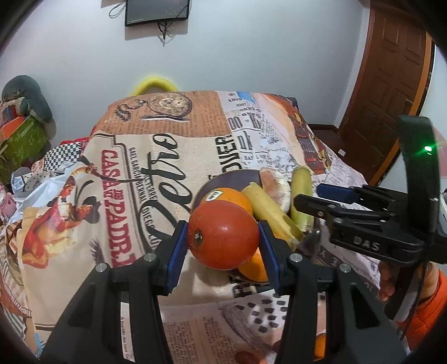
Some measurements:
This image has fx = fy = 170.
- depth check: point (296, 161) vs point (309, 61), which is farther
= point (309, 61)
- Work out which of point (317, 89) and point (356, 211) is closer to the camera.
= point (356, 211)
- The red tomato at (223, 235) is how far from the camera in metres?
= 0.098
- Quick one: point (144, 221) nearer the lens than point (326, 270)? Return a boolean.
= False
- What's the range from the camera to point (295, 75) in metres?
= 1.249
- Measure the straight-line distance from the red tomato at (223, 235) to point (356, 211). In metres, please.
= 0.111
